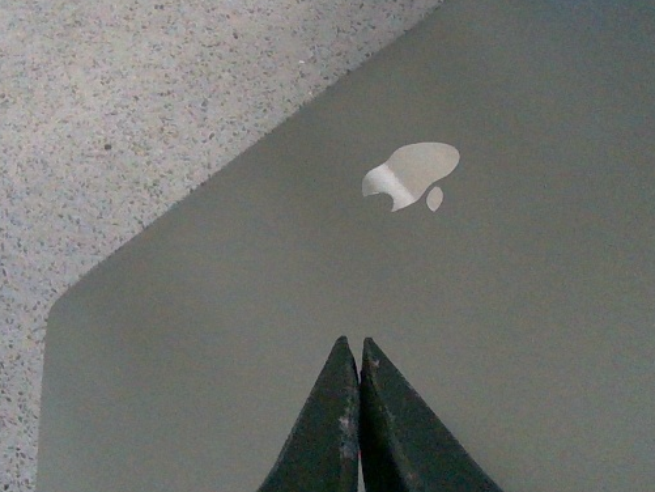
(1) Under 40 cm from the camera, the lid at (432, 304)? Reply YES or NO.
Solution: YES
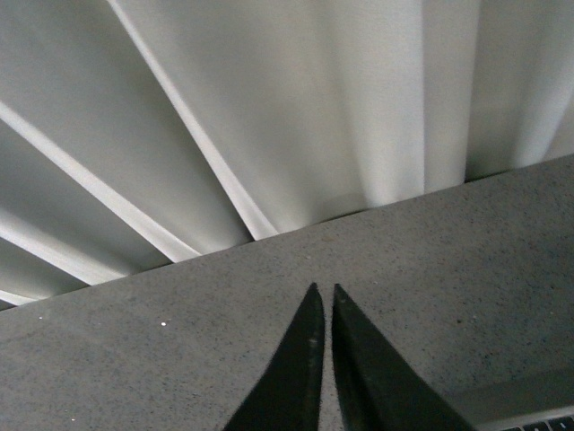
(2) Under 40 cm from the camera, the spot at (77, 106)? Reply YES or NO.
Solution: YES
